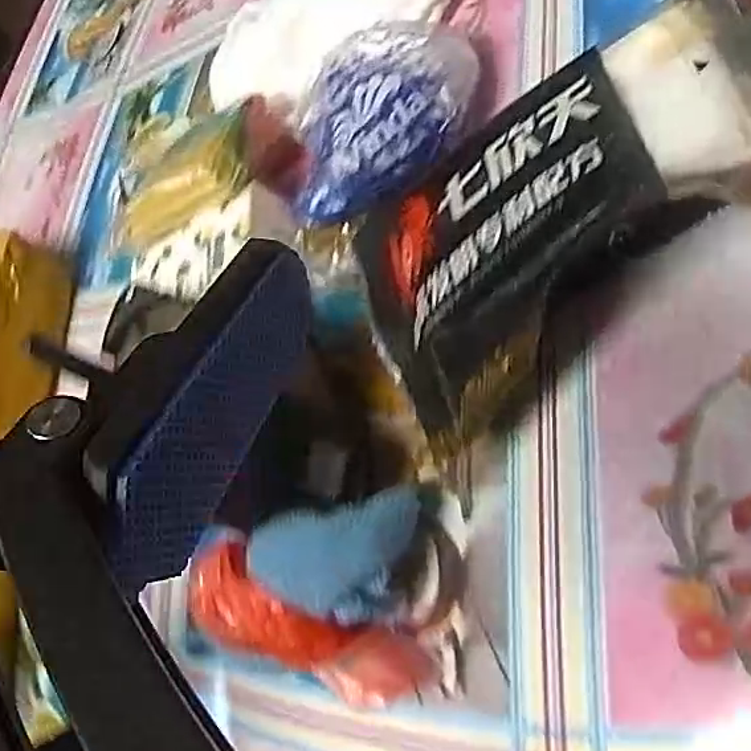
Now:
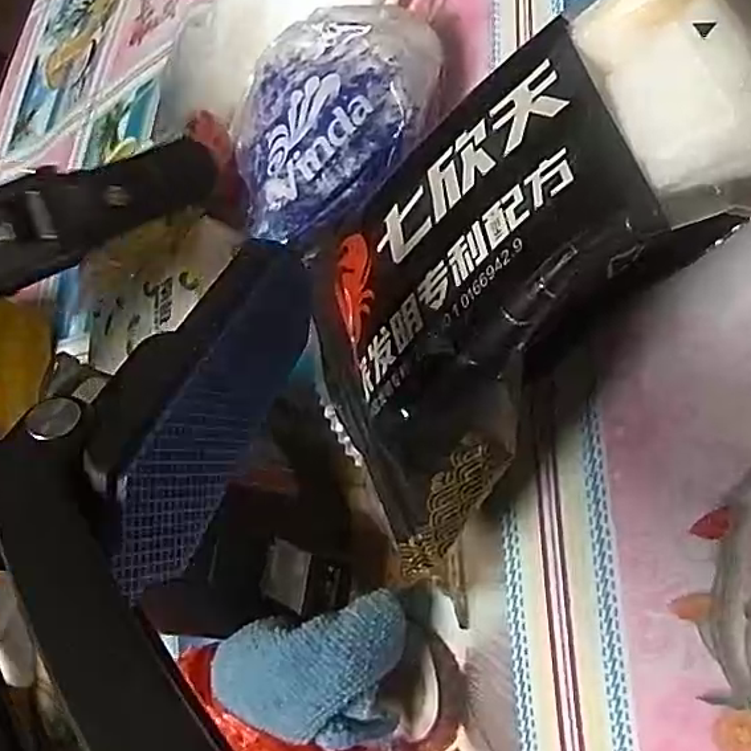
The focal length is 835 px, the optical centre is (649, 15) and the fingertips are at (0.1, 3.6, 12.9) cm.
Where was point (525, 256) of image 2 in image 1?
[561, 215]
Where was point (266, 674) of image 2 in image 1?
[298, 548]
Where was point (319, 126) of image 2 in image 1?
[381, 114]
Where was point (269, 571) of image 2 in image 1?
[308, 465]
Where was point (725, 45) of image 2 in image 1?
[714, 79]
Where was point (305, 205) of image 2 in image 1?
[363, 177]
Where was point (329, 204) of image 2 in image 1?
[382, 178]
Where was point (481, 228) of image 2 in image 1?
[530, 192]
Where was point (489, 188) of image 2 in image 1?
[537, 165]
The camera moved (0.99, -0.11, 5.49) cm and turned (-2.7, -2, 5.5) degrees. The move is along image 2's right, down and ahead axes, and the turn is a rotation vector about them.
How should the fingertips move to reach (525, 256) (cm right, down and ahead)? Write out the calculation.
Match in image 1: (561, 215)
Lens distortion: small
With the camera's turn undone = (561, 215) rotated by (2.7, 2, -5.5) degrees = (609, 179)
Shift in x = 609 − 525 = 84 px
Pixels from centre = 609 − 649 = -40 px
Depth = (focal length × move right − pixels from centre × move ahead) / shift = (835 × 0.99 − (-40) × 5.49) / 84 = (826.65 − (-219.6)) / 84 = 1046.25 / 84 = 12.5 cm
Right of the camera ≈ -1.9 cm
Down from the camera ≈ 3.8 cm
Offset = (right, down, depth) − fingertips = (-1.9, 3.8, 12.5) − (0.1, 3.6, 12.9) = (-2.0, 0.2, -0.4) cm
Is that point where the fingertips would close? maybe
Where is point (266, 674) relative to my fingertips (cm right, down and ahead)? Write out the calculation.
Match in image 1: (298, 548)
Lens distortion: too large to triangulate
Depth ≈ 10.4 cm
Right of the camera ≈ -7.1 cm
Down from the camera ≈ 12.1 cm
Offset = (right, down, depth) − fingertips = (-7.1, 12.1, 10.4) − (0.1, 3.6, 12.9) = (-7.2, 8.5, -2.5) cm
Is that point where the fingertips would close? no
